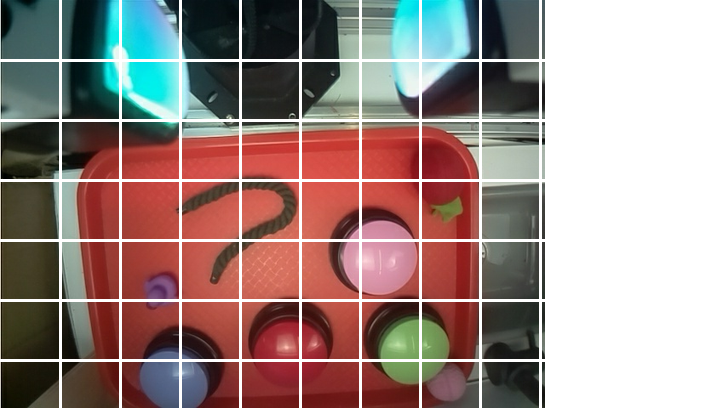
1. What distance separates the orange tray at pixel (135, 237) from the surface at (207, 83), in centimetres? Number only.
17.6
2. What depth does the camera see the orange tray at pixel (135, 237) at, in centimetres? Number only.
29.3
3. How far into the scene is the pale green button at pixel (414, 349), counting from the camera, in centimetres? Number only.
25.7
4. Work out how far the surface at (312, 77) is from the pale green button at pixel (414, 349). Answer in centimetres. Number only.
27.7
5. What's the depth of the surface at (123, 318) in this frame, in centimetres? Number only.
29.8
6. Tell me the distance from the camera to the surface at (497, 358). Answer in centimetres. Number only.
27.7
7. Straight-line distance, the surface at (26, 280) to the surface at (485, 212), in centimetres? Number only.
48.8
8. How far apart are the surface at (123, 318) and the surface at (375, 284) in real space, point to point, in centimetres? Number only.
26.9
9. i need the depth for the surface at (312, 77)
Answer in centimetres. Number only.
26.6
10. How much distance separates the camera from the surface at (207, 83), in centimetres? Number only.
26.4
